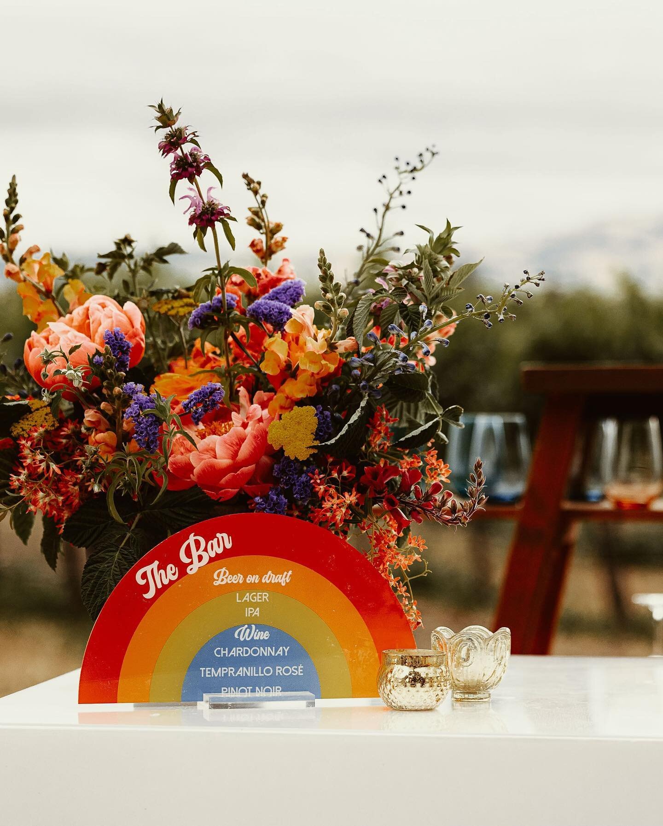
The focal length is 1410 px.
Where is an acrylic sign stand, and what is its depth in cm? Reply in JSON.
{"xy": [242, 618], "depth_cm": 131.2}
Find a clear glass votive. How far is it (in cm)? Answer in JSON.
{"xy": [474, 659], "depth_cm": 132.4}
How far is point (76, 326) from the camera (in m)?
1.405
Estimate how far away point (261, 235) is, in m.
1.588
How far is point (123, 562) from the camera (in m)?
1.338
